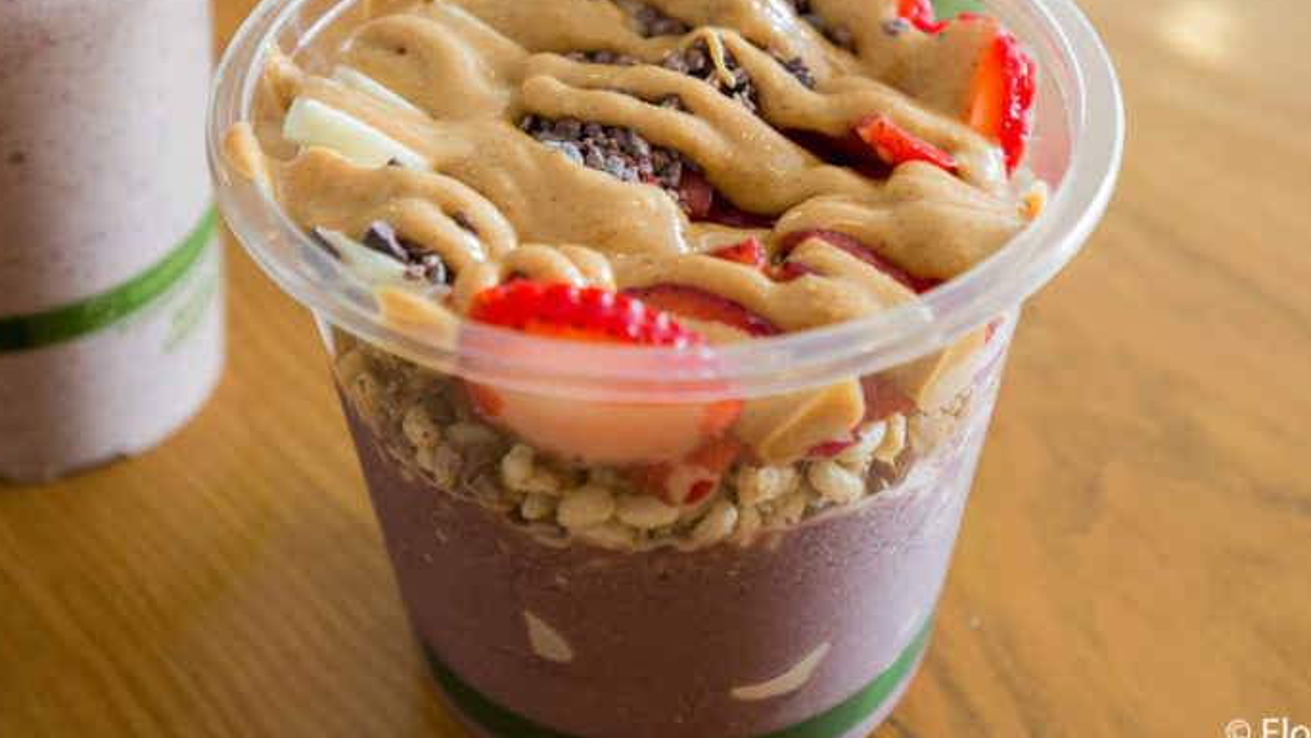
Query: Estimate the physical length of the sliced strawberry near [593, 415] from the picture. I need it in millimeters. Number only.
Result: 35
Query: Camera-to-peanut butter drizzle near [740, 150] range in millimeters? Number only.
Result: 361
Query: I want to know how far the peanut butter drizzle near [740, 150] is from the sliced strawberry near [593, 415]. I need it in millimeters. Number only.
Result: 54
